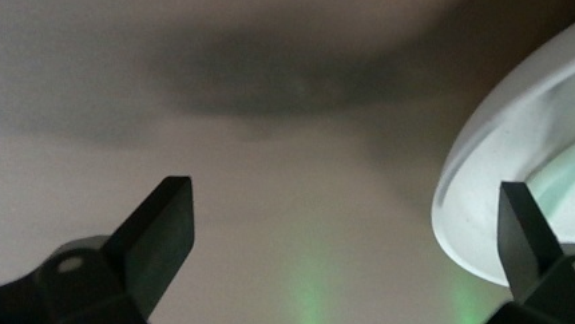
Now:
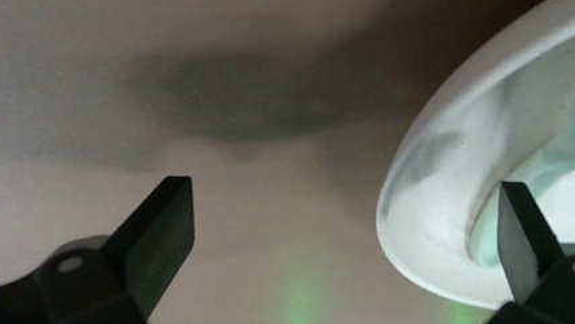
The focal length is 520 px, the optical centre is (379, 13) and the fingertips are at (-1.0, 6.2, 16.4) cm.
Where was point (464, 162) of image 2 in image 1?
[506, 150]
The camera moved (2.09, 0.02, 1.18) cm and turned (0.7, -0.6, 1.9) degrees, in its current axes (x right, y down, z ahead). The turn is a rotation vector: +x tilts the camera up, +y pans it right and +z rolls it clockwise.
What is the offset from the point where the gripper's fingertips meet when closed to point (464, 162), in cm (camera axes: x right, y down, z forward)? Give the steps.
Match in image 1: (506, 150)
Lens distortion: small
Corrected for the turn = (506, 150) rotated by (-0.7, 0.6, -1.9) degrees = (517, 153)
Shift in x = 517 − 464 = 53 px
Pixels from centre = 517 − 379 = 138 px
Depth = (focal length × move right − pixels from centre × move ahead) / shift = (520 × 2.09 − 138 × 1.18) / 53 = (1086.8 − 162.84) / 53 = 923.96 / 53 = 17.4 cm
Right of the camera = (x − centre x) × depth / focal length = (464 − 379) × 17.4 / 520 = 2.8 cm
Down from the camera = (y − centre y) × depth / focal length = (162 − 13) × 17.4 / 520 = 5.0 cm
Offset = (right, down, depth) − fingertips = (2.8, 5.0, 17.4) − (-1.0, 6.2, 16.4) = (3.8, -1.2, 1.0) cm
If I closed now, would that point be between the fingertips? maybe
